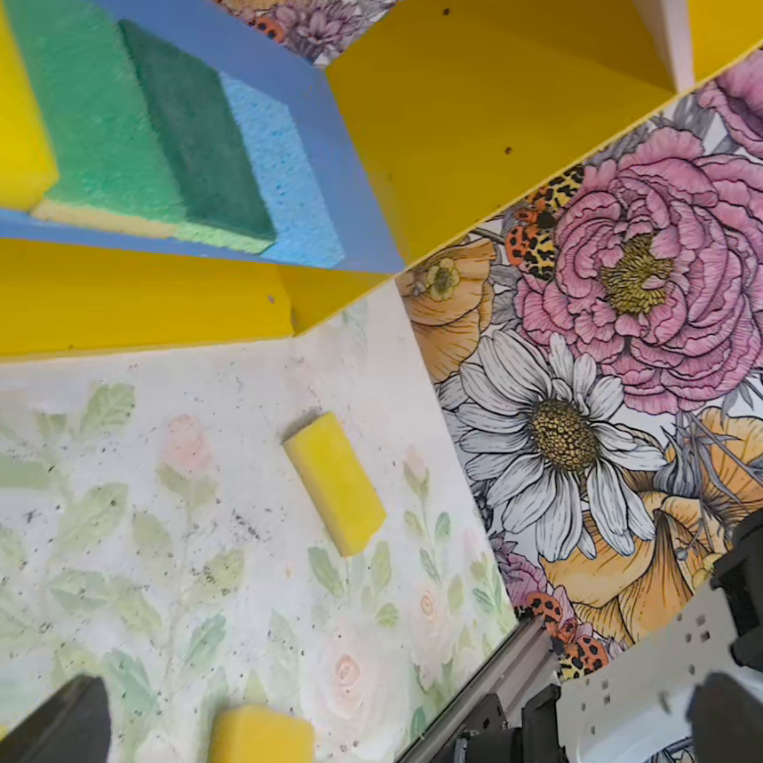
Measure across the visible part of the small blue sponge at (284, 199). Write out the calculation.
Actual size ≈ 12.6 cm
Endpoints: (240, 80), (309, 265)
Size in the image = sqrt((309 - 240)^2 + (265 - 80)^2) = 197 px
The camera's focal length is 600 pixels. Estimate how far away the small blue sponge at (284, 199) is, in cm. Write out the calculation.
Depth = focal length * actual size / size in the image = 600 * 12.6 / 197 = 38.4 cm
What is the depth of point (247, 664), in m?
0.426
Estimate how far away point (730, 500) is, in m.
0.750
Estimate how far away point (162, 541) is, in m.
0.407
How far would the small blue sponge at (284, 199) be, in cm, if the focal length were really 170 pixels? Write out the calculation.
Depth = focal length * actual size / size in the image = 170 * 12.6 / 197 = 10.9 cm
